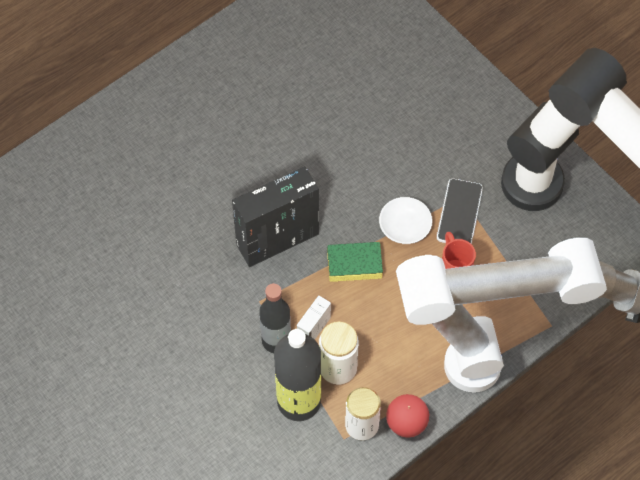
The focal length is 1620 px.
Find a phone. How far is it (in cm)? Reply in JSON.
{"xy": [460, 210], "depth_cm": 341.6}
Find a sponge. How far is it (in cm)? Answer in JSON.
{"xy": [354, 261], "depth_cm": 333.5}
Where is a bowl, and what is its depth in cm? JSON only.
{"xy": [405, 220], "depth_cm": 341.0}
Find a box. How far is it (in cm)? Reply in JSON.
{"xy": [315, 318], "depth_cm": 322.8}
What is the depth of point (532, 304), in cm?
332.4
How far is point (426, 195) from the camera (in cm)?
344.2
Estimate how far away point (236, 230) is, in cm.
331.1
